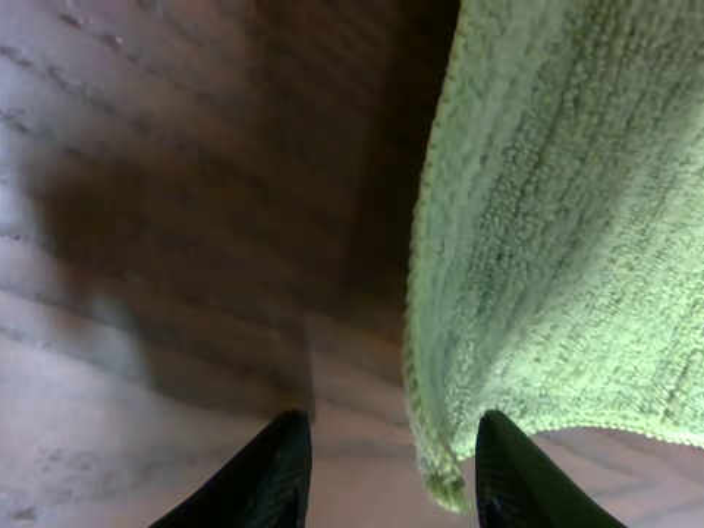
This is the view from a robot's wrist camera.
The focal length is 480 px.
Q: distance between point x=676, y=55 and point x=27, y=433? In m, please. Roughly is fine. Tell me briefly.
Estimated: 0.13 m.
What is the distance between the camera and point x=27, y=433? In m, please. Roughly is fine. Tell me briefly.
I'd estimate 0.08 m.
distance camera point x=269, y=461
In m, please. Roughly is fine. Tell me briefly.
0.07 m or so.
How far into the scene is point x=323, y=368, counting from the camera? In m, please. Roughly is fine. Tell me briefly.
0.10 m.
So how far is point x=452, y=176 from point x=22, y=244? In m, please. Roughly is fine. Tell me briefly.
About 0.06 m.
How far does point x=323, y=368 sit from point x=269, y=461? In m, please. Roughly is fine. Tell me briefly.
I get 0.03 m.
